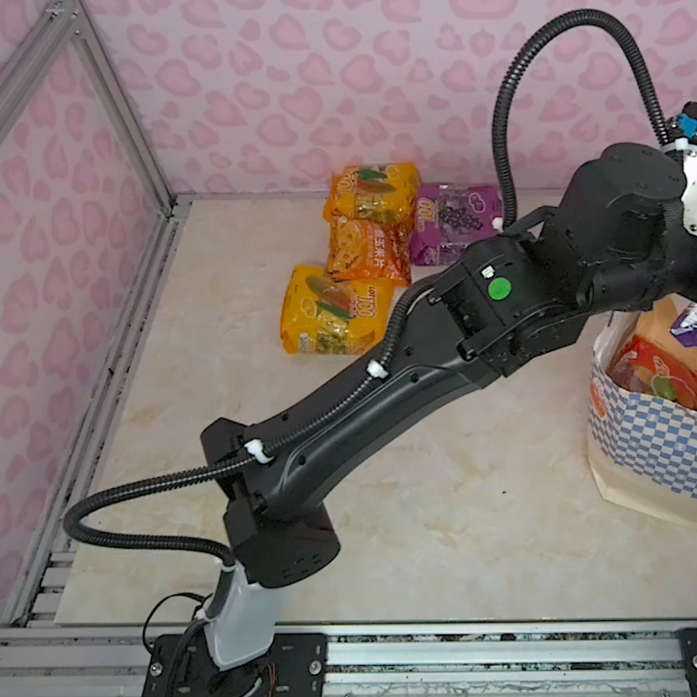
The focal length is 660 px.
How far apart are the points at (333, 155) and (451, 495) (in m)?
0.629
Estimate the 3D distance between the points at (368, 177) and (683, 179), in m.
0.832
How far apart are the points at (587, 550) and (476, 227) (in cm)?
51.3
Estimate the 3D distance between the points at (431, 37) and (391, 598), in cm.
79.1
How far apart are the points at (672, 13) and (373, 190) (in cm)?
55.8
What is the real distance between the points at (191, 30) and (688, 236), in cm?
83.0
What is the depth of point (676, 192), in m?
0.403
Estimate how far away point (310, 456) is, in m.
0.431
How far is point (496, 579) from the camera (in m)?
0.816
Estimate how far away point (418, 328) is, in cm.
43.9
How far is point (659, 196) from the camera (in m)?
0.399
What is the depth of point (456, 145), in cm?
119.0
